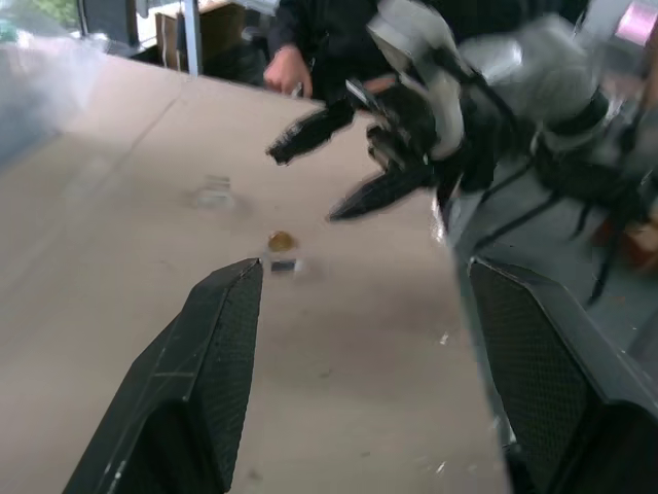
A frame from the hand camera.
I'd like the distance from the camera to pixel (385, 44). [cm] ~24.5 centimetres
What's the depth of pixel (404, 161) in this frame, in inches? ~10.9 inches
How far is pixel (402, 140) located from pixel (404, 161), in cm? ~1.4 centimetres
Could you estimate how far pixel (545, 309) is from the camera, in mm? ~69 millimetres
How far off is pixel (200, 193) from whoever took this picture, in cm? ~43.8 centimetres
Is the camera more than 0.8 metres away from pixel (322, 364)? no
